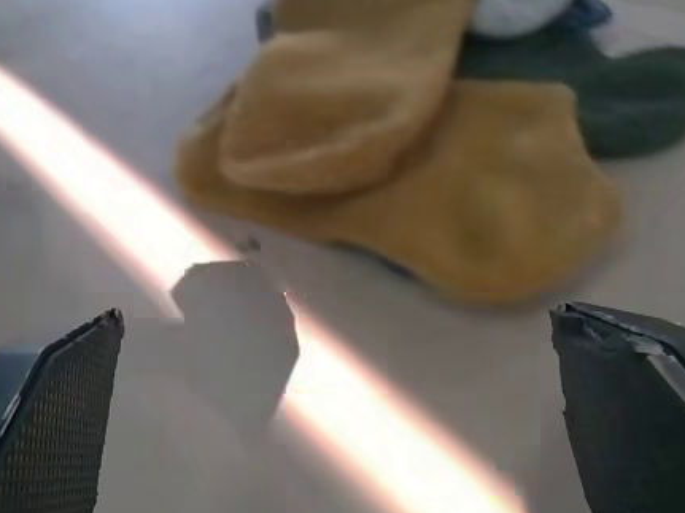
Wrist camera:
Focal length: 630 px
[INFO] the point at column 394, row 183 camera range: 21.2 cm
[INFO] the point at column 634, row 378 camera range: 7.8 cm
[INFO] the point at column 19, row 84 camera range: 35.6 cm
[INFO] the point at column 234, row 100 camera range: 23.9 cm
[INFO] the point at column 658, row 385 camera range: 7.3 cm
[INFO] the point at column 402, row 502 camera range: 15.7 cm
